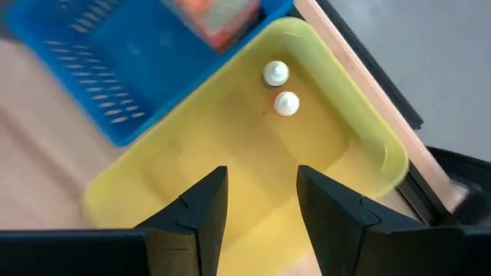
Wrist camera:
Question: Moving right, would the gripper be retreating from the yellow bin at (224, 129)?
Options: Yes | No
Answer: Yes

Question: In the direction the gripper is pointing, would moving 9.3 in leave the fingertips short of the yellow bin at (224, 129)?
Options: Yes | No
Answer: No

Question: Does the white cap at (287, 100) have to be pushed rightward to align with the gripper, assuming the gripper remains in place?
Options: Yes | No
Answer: No

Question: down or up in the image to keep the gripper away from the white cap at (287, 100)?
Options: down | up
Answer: down

